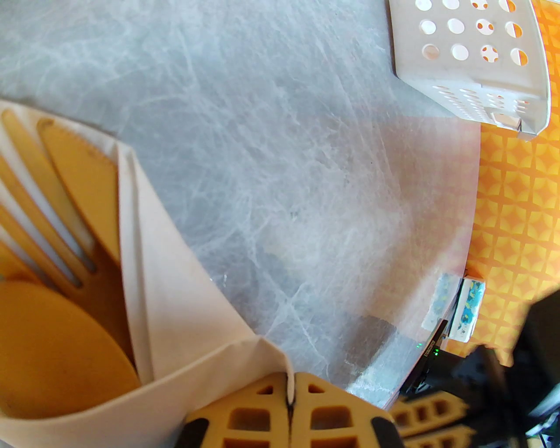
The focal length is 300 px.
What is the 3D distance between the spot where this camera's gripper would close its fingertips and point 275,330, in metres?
0.01

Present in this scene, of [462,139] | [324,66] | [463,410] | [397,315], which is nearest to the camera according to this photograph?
[324,66]

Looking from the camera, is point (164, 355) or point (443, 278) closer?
point (164, 355)

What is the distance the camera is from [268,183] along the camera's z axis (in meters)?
0.08

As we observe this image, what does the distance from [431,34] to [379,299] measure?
0.15m

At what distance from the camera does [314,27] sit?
82mm

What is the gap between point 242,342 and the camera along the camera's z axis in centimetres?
7.8

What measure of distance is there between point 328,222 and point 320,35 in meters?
0.07

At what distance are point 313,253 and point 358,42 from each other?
9.1 cm

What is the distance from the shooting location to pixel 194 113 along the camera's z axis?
0.203 ft

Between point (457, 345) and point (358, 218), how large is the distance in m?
0.72

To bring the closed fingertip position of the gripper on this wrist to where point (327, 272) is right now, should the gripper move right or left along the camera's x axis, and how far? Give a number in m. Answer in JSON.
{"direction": "right", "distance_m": 0.024}

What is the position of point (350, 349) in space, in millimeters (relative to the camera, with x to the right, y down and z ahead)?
(40, 67, 157)

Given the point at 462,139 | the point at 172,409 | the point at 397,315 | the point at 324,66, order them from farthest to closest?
1. the point at 462,139
2. the point at 397,315
3. the point at 324,66
4. the point at 172,409

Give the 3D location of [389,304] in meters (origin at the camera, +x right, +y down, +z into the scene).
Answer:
(0.073, 0.048, 0.185)

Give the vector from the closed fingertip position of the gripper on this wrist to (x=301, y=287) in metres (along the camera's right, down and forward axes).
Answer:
(0.013, -0.026, 0.015)

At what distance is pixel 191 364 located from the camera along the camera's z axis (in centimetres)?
6.5

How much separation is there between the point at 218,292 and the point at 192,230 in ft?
0.06

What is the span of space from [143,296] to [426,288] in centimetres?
27.6

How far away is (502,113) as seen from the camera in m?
0.13

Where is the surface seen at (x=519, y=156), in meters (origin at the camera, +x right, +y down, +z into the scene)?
(0.500, -0.160, 0.437)

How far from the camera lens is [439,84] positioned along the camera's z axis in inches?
4.53

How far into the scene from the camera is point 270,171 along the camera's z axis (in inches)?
3.28

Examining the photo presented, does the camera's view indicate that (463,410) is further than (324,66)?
Yes

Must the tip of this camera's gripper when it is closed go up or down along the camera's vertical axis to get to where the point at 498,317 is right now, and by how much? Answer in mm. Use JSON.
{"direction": "down", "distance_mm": 163}

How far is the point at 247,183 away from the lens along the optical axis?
0.08 meters
